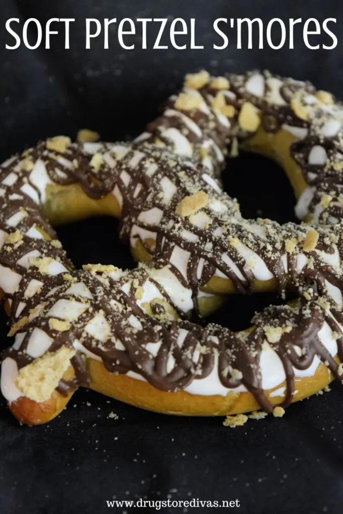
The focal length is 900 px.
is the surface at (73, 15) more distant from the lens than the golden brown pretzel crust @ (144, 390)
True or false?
true
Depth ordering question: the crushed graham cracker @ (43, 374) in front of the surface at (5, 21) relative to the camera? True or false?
true
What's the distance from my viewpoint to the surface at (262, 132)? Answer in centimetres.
~36.1 cm
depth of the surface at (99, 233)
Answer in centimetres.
~35.0 cm
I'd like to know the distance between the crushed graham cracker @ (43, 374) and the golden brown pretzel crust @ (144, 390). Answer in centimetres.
~3.1 cm
